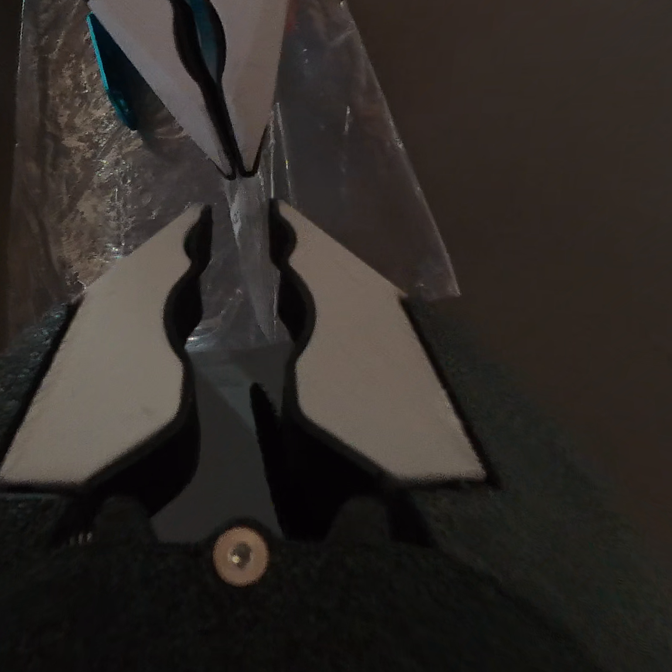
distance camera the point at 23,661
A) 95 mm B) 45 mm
B
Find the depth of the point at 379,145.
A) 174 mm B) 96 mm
A
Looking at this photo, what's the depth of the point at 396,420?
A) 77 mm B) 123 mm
A
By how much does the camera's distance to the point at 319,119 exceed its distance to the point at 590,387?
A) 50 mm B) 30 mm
B
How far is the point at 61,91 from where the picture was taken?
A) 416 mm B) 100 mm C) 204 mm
C
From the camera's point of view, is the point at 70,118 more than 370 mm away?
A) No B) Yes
A
